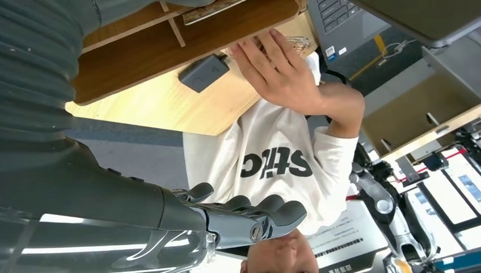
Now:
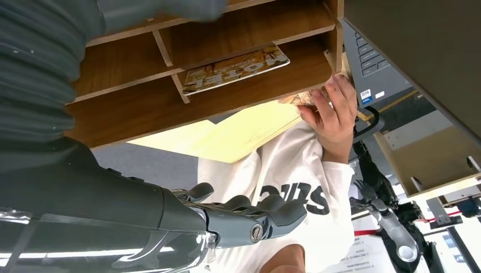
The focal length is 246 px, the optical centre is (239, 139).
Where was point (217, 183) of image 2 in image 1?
[203, 157]
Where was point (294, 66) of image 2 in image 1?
[267, 7]
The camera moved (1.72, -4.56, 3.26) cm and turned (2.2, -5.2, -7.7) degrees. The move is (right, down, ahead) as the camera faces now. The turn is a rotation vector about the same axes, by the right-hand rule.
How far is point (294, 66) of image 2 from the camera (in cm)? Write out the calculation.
Same point in image 1: (267, 7)
Lens distortion: small
Corrected for the turn = (267, 7) rotated by (-2.2, 5.2, 7.7) degrees = (306, 23)
Parallax in y = 23 - 66 = -43 px
Pixels from centre = 23 - 139 = -116 px
Depth = (focal length * move down - pixels from centre * move ahead) / parallax = (246 * (-4.56) - (-116) * 3.26) / (-43) = (-1121.76 - (-378.16)) / (-43) = -743.6 / (-43) = 17.3 cm
